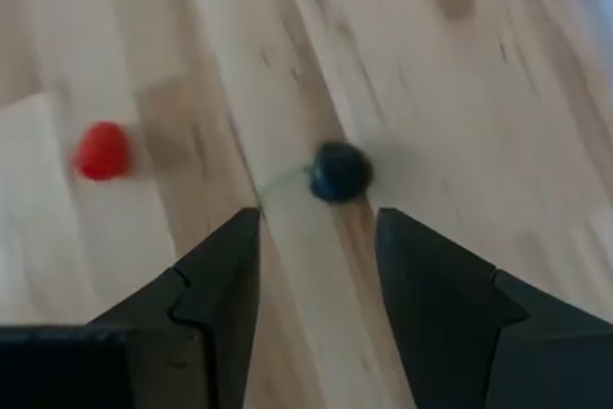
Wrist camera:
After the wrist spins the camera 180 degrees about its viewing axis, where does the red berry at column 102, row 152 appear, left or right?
right
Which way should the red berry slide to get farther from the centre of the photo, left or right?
left
